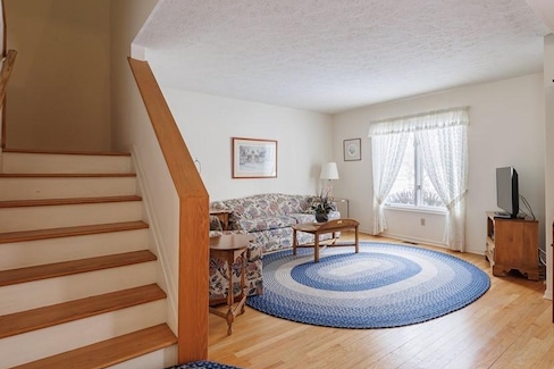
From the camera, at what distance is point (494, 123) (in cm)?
410

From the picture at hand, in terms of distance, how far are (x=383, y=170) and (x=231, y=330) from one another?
4029mm

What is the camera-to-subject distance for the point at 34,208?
6.87ft

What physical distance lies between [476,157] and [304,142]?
2.98 metres

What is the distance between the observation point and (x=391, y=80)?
403 centimetres

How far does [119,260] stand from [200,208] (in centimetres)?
70

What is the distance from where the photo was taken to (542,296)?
2.79 m

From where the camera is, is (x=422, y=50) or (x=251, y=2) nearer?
(x=251, y=2)

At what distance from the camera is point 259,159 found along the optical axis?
5.56m

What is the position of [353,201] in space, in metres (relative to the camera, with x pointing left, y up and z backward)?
(-1.54, -0.33, -6.13)

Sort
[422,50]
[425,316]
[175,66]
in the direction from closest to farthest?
[425,316]
[422,50]
[175,66]

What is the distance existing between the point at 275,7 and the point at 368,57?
4.45 ft

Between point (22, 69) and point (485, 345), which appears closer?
point (485, 345)

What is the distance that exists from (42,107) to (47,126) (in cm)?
21

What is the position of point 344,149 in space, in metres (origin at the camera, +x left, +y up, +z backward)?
(-1.40, 0.73, -6.30)

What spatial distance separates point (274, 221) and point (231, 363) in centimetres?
278

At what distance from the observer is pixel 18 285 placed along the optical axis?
1695 mm

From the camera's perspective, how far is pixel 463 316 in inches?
98.9

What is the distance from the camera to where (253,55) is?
327 cm

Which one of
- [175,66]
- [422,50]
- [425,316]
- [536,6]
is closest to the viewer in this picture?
[536,6]

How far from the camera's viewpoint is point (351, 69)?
3649 mm

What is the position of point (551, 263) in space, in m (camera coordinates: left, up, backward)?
(-2.51, -0.72, -2.72)
